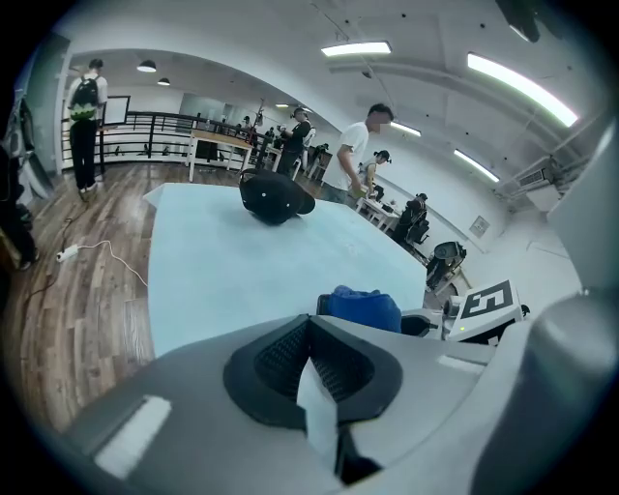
Q1. What is the distance between the camera and the cloth located at (362, 307)? Tell me briefly.
A1. Maybe 179 millimeters.

Q2. What is the distance between the camera and pixel (421, 283)? Answer in a sentence.
A2. It's 573 millimeters away.

Q3. Give the depth of pixel (418, 164) relative to the camera. Answer in a sentence.
A3. The depth is 3557 millimeters.

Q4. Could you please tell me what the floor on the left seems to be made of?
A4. It seems to be made of wood or wood-look planks.

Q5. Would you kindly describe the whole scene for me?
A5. The view looks over a table with a pale blue surface, with a black cap and a bundled blue item on it, and gripper parts in the foreground. Behind it is a bright indoor workspace where several people are standing or working near tables. Long ceiling lights shine overhead, and part of the floor has a wood-plank look.

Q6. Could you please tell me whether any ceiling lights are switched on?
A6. Yes, several are on.

Q7. Distance of pixel (343, 122) from the lens? Tell me briefly.
A7. Looks like 3770 millimeters.

